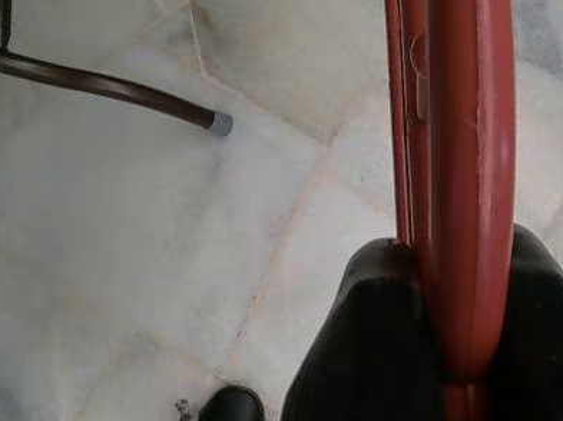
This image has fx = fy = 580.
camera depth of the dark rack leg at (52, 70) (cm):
56
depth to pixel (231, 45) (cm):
69
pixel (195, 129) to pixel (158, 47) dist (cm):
10
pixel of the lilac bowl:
Can't see any lilac bowl.
